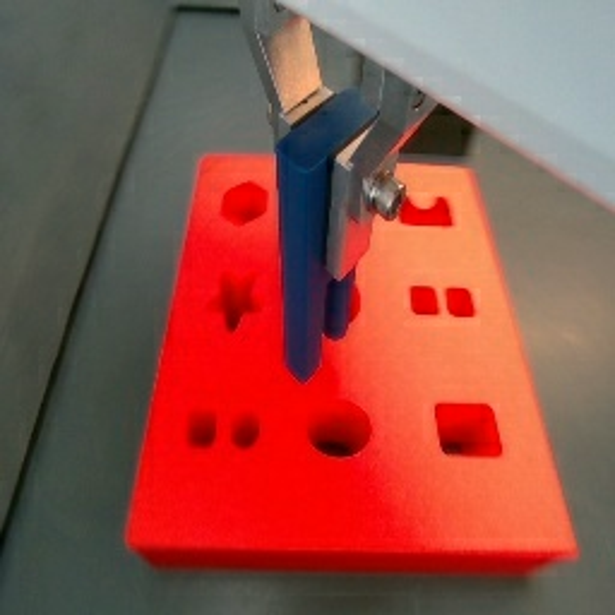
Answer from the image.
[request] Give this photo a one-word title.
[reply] Insertion
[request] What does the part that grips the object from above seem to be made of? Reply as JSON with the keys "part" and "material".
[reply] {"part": "gripper fingers", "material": "metal"}
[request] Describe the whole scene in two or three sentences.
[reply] A metal gripper holds a dark blue piece with prongs pointing down over a bright red-orange board. The board has holes of various shapes cut into it, including a star, a circle and a square. It rests on a plain grey surface, and a pale panel covers the upper right corner of the view.
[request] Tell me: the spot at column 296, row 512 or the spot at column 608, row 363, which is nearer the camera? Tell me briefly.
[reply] The nearer one is the spot at column 296, row 512.
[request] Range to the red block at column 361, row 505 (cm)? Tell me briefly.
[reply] Maybe 19.5 cm.
